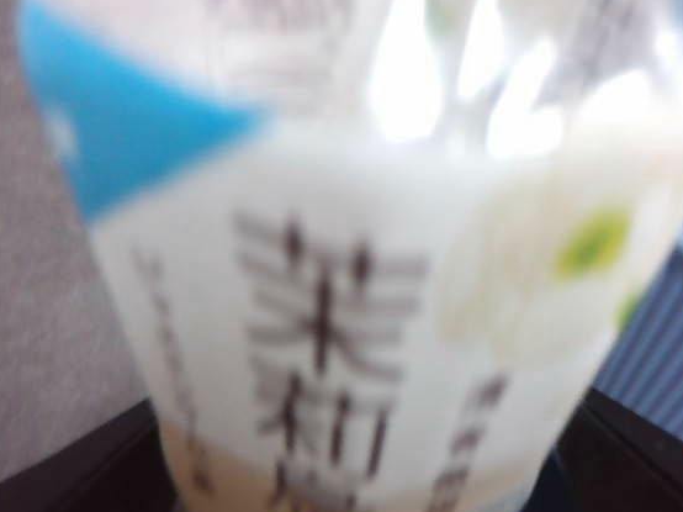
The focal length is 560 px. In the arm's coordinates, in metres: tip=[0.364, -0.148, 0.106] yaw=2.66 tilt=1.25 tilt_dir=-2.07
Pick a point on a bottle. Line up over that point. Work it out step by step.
Bottle: at (379, 267)
Where the gripper would land: (379, 388)
Gap right in the picture ≈ -0.002 m
Gap up in the picture ≈ 0.001 m
Picture right, in the arm's axes = (cos(yaw), sin(yaw)) = (cos(2.66), sin(2.66)) = (-0.886, 0.463)
Picture up, in the arm's axes = (-sin(yaw), cos(yaw)) = (-0.463, -0.886)
Move = gap right * picture right + gap up * picture up = -0.002 * (-0.886, 0.463) + 0.001 * (-0.463, -0.886) = (0.001, -0.002) m
Target = tip + move = (0.364, -0.148) + (0.001, -0.002) = (0.365, -0.150) m
Distance to move = sqrt(0.001^2 + (-0.002)^2) = 0.002 m
Lined up before the move (within 0.02 m)? 0.002 < 0.02, so yes
